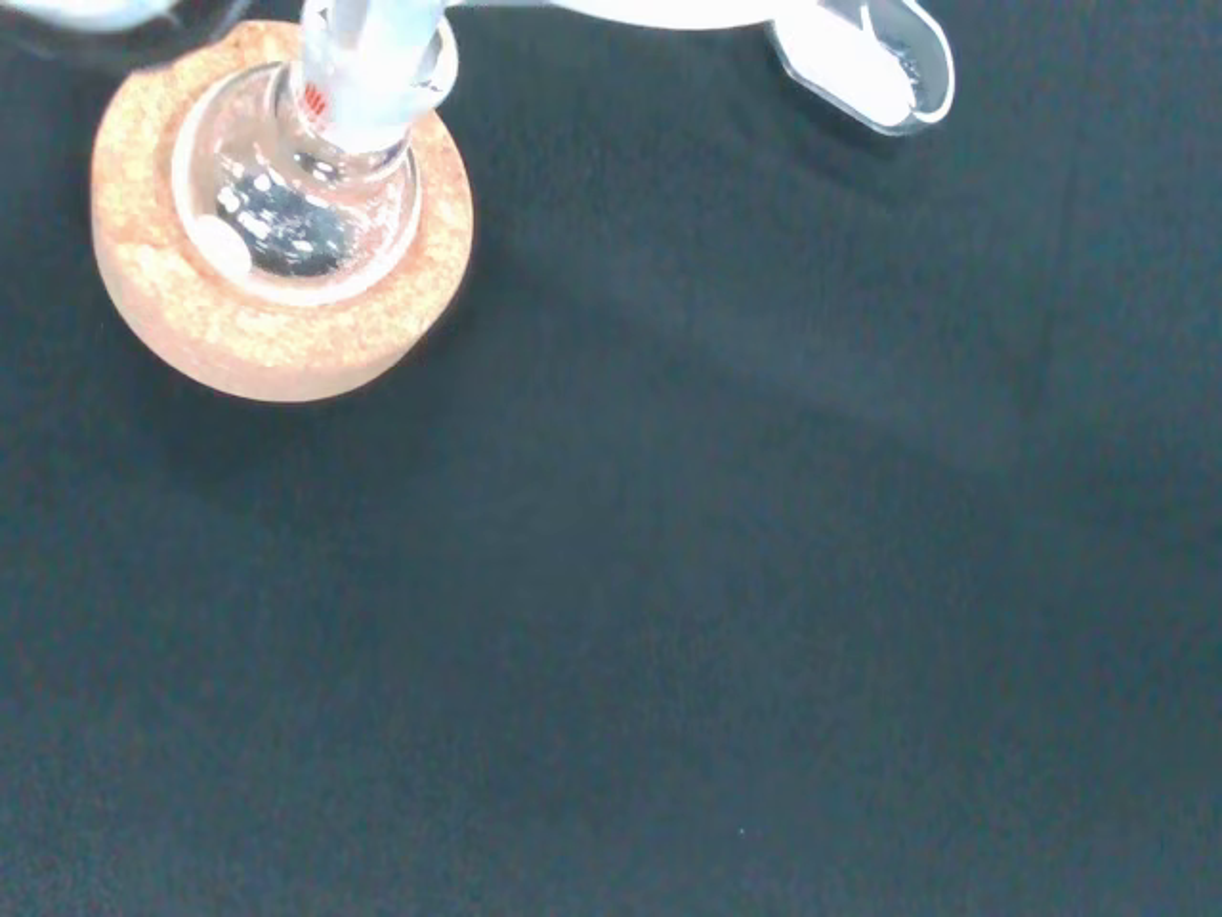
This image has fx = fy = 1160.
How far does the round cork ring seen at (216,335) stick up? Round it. around 3 centimeters
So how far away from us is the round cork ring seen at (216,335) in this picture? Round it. around 24 centimeters
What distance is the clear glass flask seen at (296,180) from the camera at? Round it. around 23 centimeters
